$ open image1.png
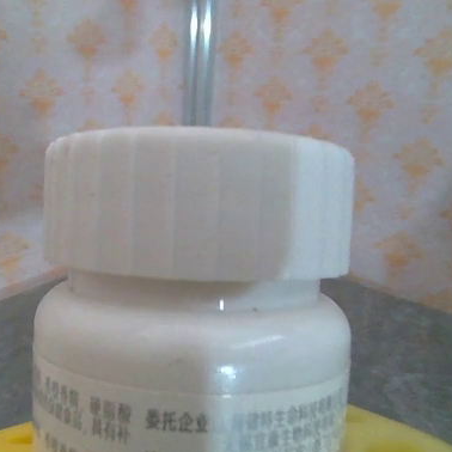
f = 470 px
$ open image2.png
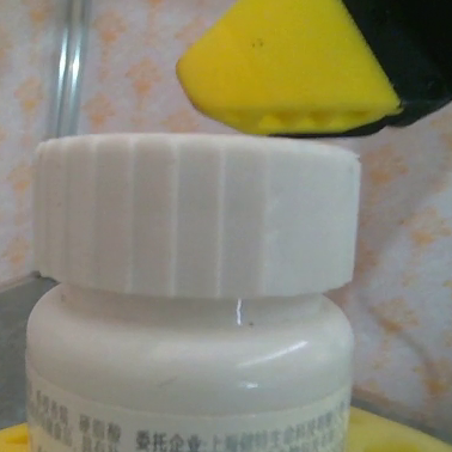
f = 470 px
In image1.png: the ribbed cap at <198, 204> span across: 1.6 cm.
